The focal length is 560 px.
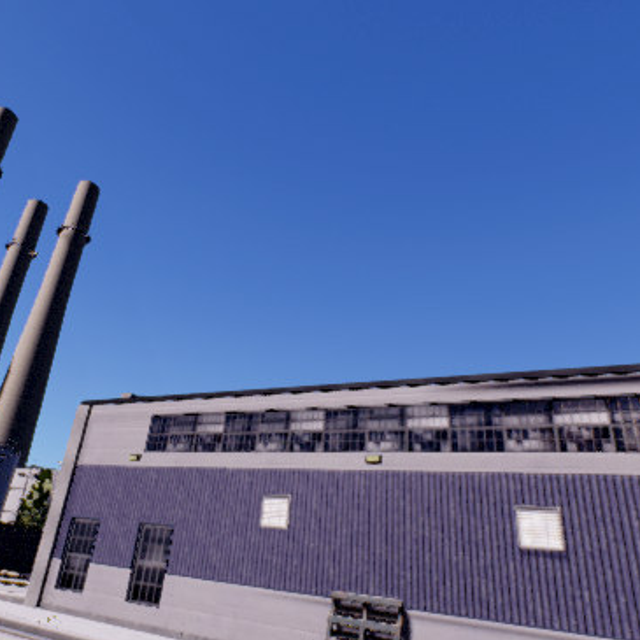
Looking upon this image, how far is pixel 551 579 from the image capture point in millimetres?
14560

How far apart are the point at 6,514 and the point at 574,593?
266 ft

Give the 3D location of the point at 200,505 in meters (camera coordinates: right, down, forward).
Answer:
(-4.22, 6.35, 18.99)

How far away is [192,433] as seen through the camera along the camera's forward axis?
20.6 m

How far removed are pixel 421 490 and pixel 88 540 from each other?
12.6 m

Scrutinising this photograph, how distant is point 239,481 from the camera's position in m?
18.8

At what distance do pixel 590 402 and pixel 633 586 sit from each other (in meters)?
4.28

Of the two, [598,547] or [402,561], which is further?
[402,561]

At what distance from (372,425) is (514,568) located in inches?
205

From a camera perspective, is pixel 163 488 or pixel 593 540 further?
pixel 163 488

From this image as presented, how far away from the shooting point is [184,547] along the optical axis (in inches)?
729

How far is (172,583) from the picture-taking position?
715 inches

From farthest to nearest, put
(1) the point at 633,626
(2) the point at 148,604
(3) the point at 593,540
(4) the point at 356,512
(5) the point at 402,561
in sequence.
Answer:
(2) the point at 148,604, (4) the point at 356,512, (5) the point at 402,561, (3) the point at 593,540, (1) the point at 633,626

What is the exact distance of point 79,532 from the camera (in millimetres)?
20680

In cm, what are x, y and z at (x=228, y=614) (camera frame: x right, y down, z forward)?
(-290, 884, 1702)

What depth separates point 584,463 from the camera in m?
15.4

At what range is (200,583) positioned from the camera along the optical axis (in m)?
17.8

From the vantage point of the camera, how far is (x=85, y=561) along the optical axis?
787 inches

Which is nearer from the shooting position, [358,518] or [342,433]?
[358,518]

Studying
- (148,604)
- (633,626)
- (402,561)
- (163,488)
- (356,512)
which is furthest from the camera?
(163,488)

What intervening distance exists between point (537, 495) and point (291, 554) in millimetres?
6965

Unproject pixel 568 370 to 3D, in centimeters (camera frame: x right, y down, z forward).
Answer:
(638, 133, 1633)

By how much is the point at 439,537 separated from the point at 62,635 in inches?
394
